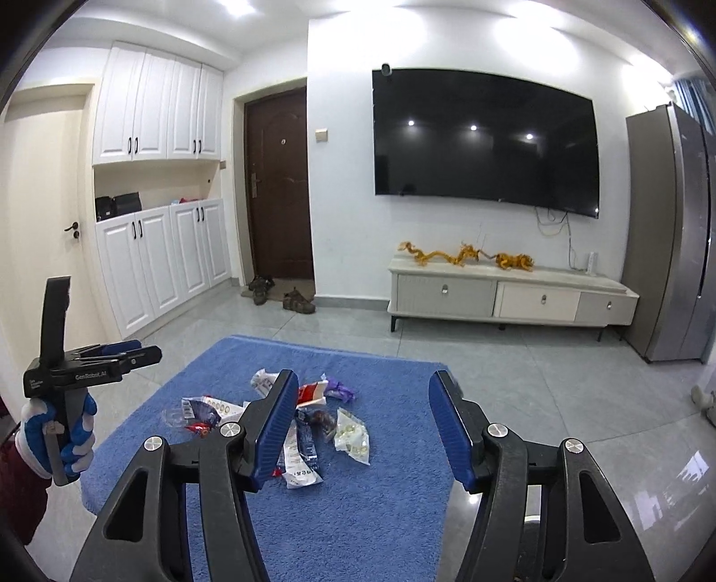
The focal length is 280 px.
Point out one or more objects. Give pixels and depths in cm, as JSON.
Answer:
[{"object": "rug", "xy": [381, 492], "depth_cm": 31.4}, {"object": "brown door", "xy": [278, 188], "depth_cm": 247.6}]

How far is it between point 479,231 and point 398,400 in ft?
4.86

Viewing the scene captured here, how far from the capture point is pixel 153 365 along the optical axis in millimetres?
1338

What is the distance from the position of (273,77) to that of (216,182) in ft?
3.96

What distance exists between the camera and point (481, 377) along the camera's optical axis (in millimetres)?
1251

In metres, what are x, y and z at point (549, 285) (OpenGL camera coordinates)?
(1.113, 0.116, -1.383)

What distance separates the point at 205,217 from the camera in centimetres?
219.8

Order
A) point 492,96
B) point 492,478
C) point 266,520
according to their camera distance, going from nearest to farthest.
1. point 492,478
2. point 266,520
3. point 492,96

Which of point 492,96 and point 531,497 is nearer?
point 531,497

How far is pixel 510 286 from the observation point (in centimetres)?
145.0

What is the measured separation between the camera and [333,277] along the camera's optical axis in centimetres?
202.1

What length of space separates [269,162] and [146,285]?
1.65m

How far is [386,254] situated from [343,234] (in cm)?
32.7

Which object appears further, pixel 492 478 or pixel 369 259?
pixel 369 259

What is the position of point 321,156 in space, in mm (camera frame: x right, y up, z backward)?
(-290, 1024, -1690)

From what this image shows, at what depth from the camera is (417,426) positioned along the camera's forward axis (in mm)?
430

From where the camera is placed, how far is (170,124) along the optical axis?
149.3 centimetres

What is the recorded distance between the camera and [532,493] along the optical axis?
620 mm
